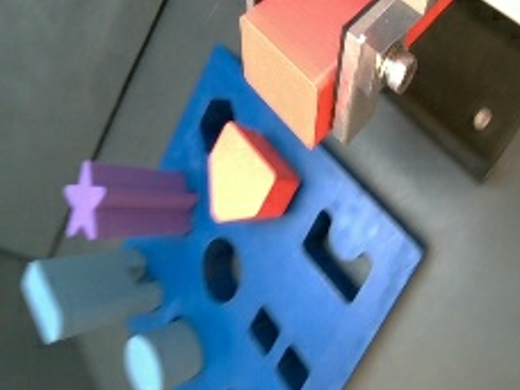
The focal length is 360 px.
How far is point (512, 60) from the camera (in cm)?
26.9
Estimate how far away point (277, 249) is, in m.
0.296
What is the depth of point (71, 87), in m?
0.442
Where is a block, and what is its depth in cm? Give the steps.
Position in the image: (247, 179)
Opposite edges: (210, 171), (293, 171)
Size in the image = 293 − 210 = 83 px
True size ≈ 6.2 cm
Distance from the camera = focal length × true size ÷ size in the image = 360 × 6.2 ÷ 83 = 26.9 cm
